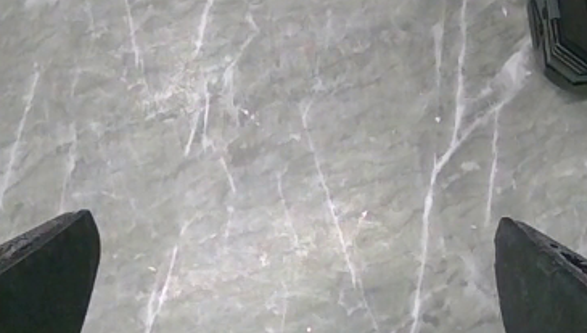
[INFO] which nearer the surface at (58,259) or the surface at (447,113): The surface at (58,259).
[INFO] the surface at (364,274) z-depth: 35.3 centimeters.
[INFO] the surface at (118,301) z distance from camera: 37.3 centimeters.
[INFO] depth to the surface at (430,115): 35.8 centimeters.
